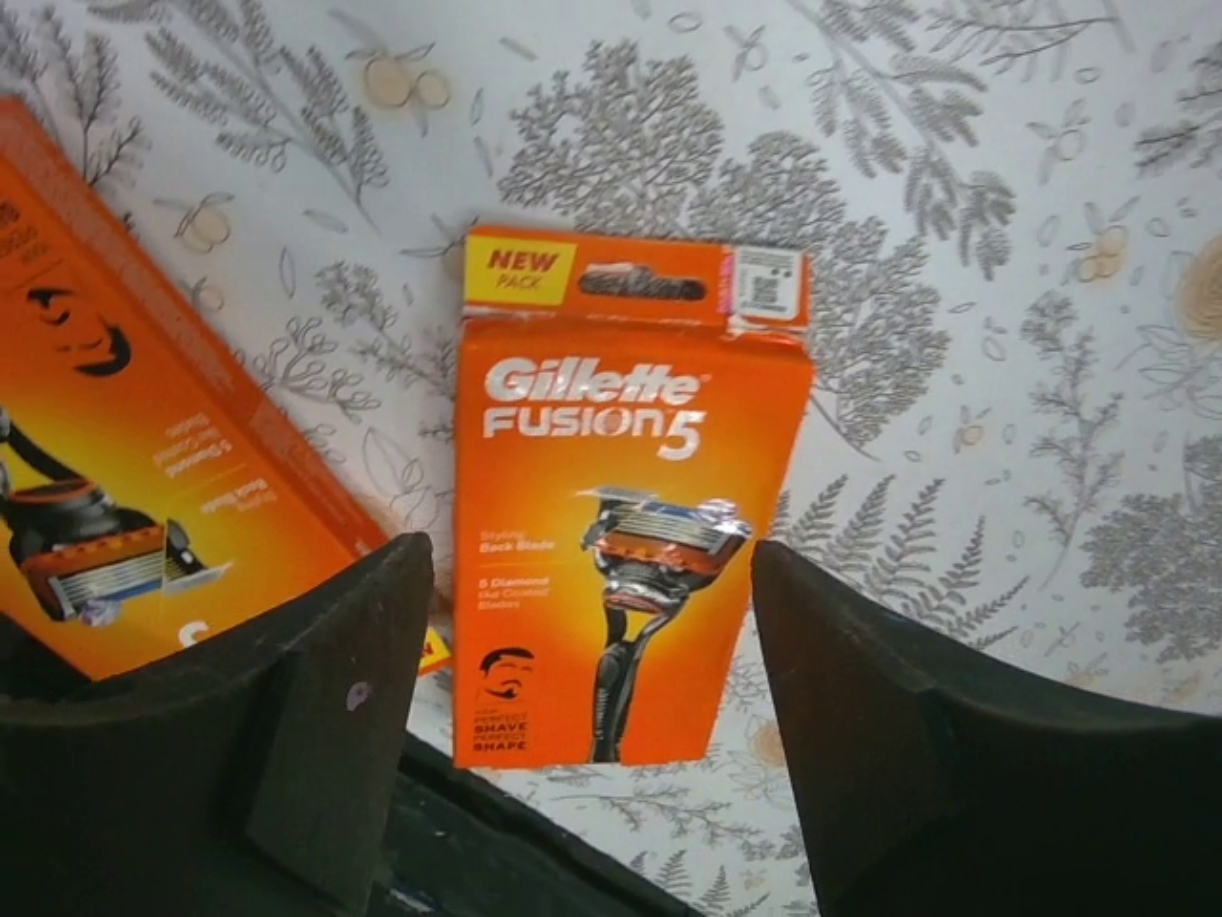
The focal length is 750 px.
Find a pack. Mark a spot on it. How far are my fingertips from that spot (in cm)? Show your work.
Where the fingertips would meet: pixel (589, 556), depth ~ 14.9 cm
Pack: pixel (634, 371), depth ~ 20.7 cm
Forward = object depth - fingertip depth = 20.7 - 14.9 = 5.8 cm
Right of the fingertips ~ 1.2 cm
Down from the fingertips ~ -4.4 cm
Total distance = sqrt(forward**2 + right**2 + down**2) = sqrt(5.8**2 + 1.2**2 + (-4.4)**2) = 7.4 cm
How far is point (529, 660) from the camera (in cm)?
25.9
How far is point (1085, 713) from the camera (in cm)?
6.6
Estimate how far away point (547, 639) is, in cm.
25.6
